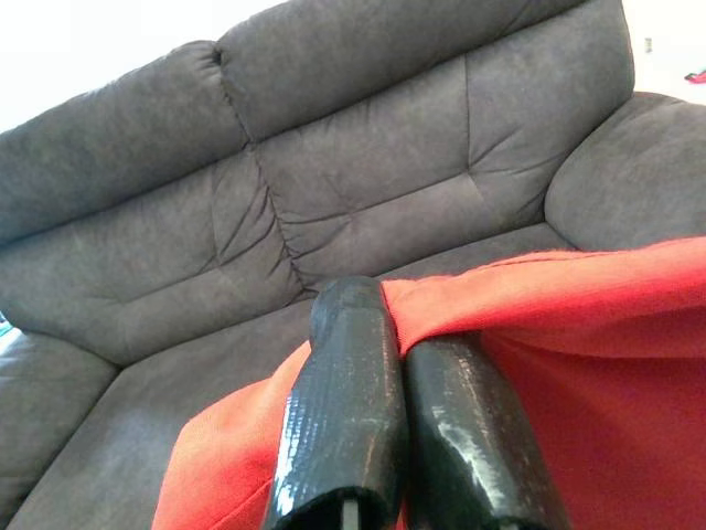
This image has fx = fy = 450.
Out of pixel <95, 212> and pixel <602, 88>, the one further from the camera is pixel <95, 212>.
The camera sees pixel <551, 42> at a depth of 0.742 m.
Pixel <202, 177> lies at roughly 0.881 m from the camera.
From where the picture was taken, pixel <85, 289> is about 0.915 m away.
Pixel <475, 144> lies at roughly 0.783 m from the camera.
Going straight from pixel <551, 42> to pixel <602, 88> covers 0.117 m.
The camera is separated from pixel <254, 108> by 0.818 m.
Between pixel <95, 212> and pixel <475, 144>, the distance is 0.757 m.
